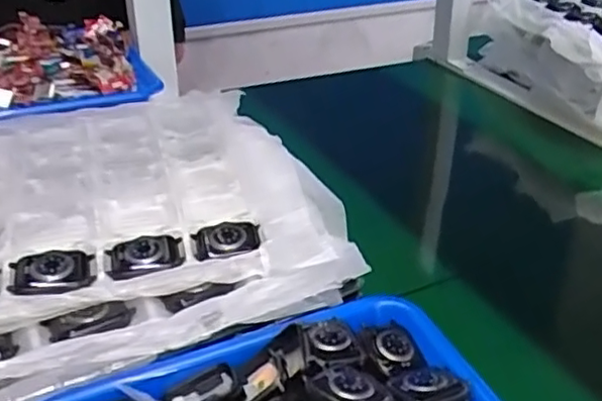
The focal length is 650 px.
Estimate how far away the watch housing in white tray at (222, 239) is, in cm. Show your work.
Edges: (194, 245), (259, 233)
Actual span ~ 4.7 cm
Span in pixels = sqrt((259 - 194)**2 + (245 - 233)**2) = 66 px
Distance = focal length * actual span / span in pixels = 650 * 4.7 / 66 = 46.3 cm
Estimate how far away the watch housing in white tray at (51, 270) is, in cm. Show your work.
Edges: (11, 282), (95, 278)
Actual span ~ 5.5 cm
Span in pixels = sqrt((95 - 11)**2 + (282 - 278)**2) = 84 px
Distance = focal length * actual span / span in pixels = 650 * 5.5 / 84 = 42.6 cm
